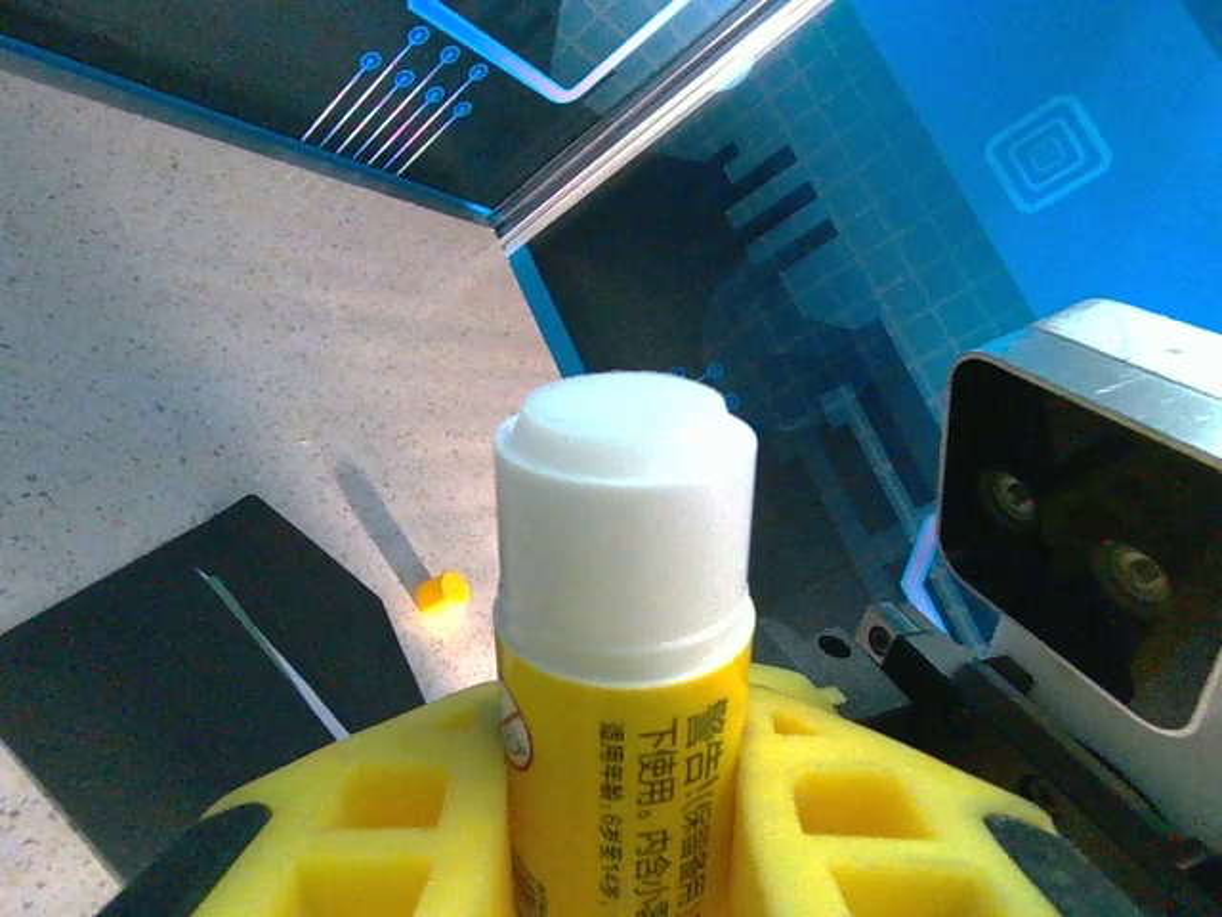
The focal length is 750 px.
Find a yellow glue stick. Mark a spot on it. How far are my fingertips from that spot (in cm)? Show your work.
Where the fingertips would meet: pixel (620, 730), depth ≈ 9.3 cm
Yellow glue stick: pixel (625, 469), depth ≈ 5.6 cm
Forward = object depth − fingertip depth = 5.6 − 9.3 = -3.7 cm
Right of the fingertips ≈ 0.0 cm
Down from the fingertips ≈ -3.3 cm
Straight-line distance = √(forward² + right² + down²) = √((-3.7)² + 0.0² + (-3.3)²) = 5.0 cm
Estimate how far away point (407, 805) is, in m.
0.072
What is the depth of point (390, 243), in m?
0.647
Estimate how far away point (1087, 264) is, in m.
0.611
